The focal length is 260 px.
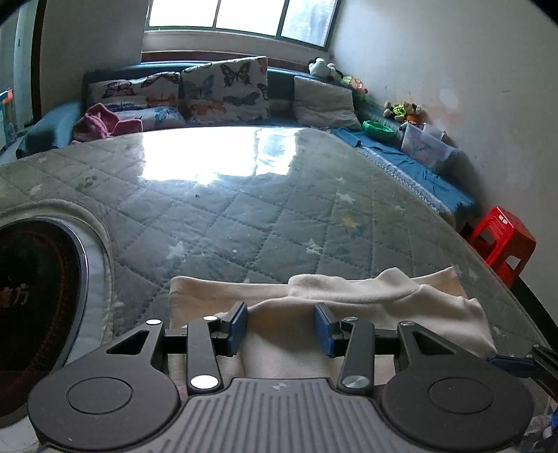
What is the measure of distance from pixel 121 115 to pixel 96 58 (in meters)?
0.59

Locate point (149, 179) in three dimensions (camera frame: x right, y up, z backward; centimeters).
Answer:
(-16.8, 8.3, -29.6)

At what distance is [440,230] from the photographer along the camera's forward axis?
35.6 cm

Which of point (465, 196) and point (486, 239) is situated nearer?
point (486, 239)

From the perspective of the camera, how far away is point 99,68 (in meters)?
1.07

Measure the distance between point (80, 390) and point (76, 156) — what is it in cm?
43.2

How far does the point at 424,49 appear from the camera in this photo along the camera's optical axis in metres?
1.45

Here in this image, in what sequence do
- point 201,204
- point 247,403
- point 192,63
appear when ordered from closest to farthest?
point 247,403 < point 201,204 < point 192,63

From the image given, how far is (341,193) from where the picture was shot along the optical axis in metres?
0.36

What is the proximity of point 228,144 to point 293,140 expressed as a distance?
5.47 inches

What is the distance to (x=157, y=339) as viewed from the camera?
0.267 feet

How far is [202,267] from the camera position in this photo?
0.703 feet

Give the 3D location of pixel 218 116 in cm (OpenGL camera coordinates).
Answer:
(-38.9, 80.3, -146.6)

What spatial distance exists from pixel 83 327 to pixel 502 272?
5.500 ft

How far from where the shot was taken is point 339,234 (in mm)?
288

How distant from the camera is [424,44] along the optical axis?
4.676 feet

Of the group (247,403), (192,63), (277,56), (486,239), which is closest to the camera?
(247,403)

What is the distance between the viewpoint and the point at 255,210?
0.29m

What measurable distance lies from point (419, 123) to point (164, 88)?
1918 millimetres

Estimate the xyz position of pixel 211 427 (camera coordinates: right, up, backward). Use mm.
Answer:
(-14, -38, -43)

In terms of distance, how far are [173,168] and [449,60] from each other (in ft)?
7.26

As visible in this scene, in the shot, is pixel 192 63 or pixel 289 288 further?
pixel 192 63

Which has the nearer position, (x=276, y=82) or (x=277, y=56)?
(x=276, y=82)
